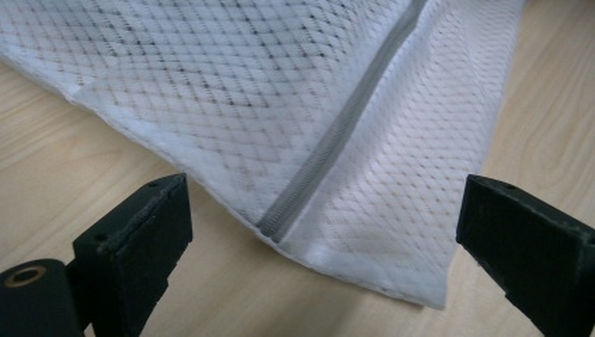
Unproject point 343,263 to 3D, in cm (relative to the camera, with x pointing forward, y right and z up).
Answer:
(13.1, 1.9, -4.1)

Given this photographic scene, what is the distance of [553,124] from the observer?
18.2cm

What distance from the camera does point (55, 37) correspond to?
157 millimetres

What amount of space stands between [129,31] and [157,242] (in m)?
0.126

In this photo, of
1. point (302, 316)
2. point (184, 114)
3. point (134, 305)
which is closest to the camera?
point (134, 305)

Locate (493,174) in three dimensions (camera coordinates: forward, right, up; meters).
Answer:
(0.161, 0.104, -0.003)

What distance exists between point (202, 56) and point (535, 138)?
0.620ft

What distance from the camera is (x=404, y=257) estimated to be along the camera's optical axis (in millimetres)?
135

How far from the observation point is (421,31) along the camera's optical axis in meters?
0.195

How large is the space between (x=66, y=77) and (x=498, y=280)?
19.9 centimetres

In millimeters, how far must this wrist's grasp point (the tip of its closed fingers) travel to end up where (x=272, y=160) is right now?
33

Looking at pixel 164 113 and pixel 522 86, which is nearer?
pixel 164 113

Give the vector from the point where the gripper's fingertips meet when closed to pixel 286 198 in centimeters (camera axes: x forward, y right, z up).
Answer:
(2.2, -1.4, -0.6)

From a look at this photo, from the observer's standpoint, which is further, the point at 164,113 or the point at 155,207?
the point at 164,113

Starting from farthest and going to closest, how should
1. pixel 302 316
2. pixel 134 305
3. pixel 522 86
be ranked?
pixel 522 86
pixel 302 316
pixel 134 305

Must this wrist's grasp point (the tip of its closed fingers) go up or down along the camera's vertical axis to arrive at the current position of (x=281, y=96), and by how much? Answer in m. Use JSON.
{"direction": "up", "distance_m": 0.041}

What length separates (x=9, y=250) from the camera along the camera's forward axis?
4.76 inches

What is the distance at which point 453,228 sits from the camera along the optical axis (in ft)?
0.473

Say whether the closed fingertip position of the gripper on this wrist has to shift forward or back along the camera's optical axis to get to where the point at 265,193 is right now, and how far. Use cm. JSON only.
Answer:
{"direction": "forward", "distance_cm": 2.1}

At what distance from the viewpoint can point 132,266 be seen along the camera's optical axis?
6.2 centimetres

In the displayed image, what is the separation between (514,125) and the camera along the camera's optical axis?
17.8 centimetres

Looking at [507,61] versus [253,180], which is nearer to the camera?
[253,180]

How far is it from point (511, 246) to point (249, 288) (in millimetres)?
92

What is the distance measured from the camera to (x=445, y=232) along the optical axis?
0.469ft

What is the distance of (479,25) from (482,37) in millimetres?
12

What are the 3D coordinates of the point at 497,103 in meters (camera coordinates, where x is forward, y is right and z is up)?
(0.185, 0.122, 0.040)

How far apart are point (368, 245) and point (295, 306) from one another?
0.135 feet
